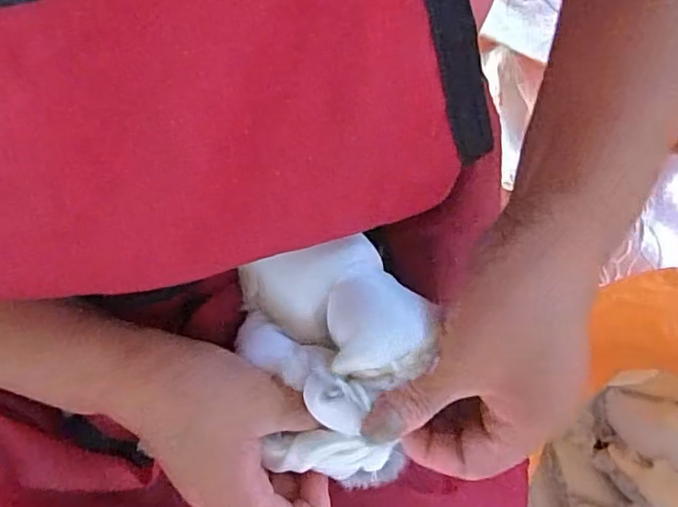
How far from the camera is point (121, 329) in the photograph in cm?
26.9

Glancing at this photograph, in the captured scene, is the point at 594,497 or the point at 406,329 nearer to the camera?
the point at 406,329

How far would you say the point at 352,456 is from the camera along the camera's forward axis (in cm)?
27.8

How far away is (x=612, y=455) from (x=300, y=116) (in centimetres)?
62.9

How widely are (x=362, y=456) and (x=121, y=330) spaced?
0.128 metres

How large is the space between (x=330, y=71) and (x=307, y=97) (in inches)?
0.47

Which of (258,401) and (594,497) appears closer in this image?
(258,401)

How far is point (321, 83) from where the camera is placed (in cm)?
18.3

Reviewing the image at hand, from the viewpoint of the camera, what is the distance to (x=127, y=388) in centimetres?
26.4

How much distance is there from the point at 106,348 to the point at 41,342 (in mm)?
30

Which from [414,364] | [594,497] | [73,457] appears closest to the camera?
[414,364]

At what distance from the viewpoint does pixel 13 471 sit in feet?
1.068

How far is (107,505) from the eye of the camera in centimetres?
35.0

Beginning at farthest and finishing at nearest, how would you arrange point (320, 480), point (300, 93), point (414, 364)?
point (320, 480) > point (414, 364) > point (300, 93)

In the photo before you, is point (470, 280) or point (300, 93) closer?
point (300, 93)

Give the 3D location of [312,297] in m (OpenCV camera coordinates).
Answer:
(-0.014, 0.022, 0.299)

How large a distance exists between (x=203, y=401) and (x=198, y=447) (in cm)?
2.0

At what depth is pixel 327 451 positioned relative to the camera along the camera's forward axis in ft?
0.914

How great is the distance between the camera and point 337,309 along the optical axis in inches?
11.46

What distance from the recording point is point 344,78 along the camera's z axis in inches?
7.14

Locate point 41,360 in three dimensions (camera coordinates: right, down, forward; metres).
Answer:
(-0.138, 0.050, 0.263)

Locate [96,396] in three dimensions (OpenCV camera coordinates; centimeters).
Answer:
(-11.3, 6.6, 26.6)

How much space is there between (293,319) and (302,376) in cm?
3.3
